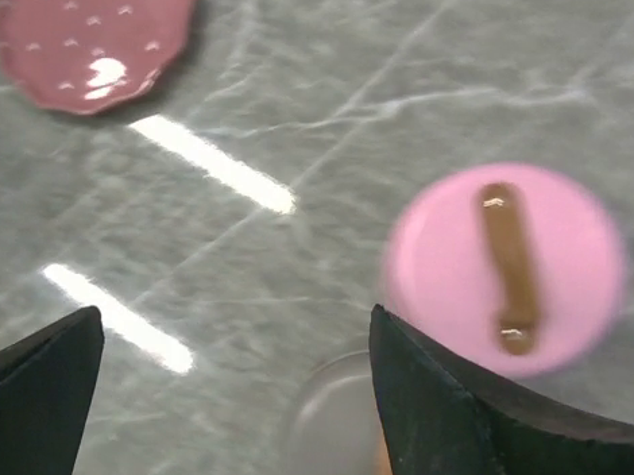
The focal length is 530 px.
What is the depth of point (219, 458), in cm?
43.6
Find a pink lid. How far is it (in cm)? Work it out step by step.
Location: (440, 284)
Edge pixels: (405, 212), (613, 316)
Span in pixels = sqrt((613 - 405)^2 + (316 - 212)^2) = 233 px
Physical span: about 10.6 cm
Distance = focal length * physical span / span in pixels = 530 * 10.6 / 233 = 24.1 cm
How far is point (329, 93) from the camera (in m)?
0.444
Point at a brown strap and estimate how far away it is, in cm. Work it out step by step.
Location: (518, 319)
Edge pixels: (500, 184), (523, 354)
Span in pixels = sqrt((523 - 500)^2 + (354 - 184)^2) = 172 px
Physical span: about 8.1 cm
Distance = focal length * physical span / span in pixels = 530 * 8.1 / 172 = 25.0 cm
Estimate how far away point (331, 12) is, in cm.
45.0
